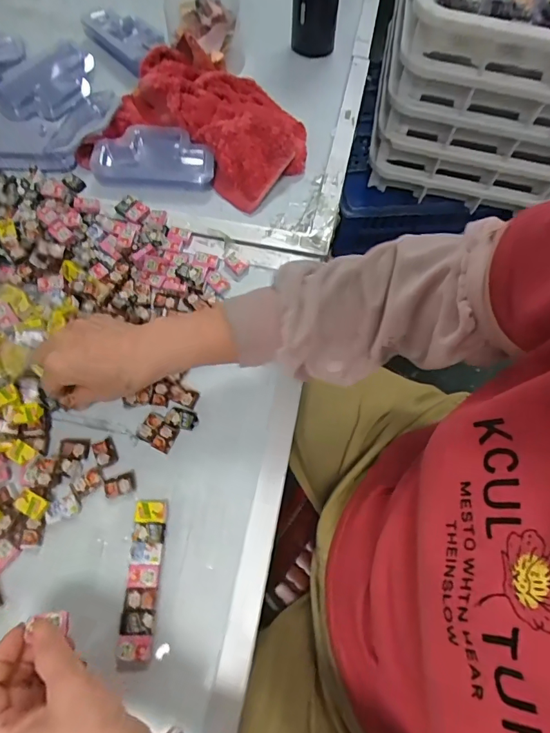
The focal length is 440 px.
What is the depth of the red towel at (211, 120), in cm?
53.3
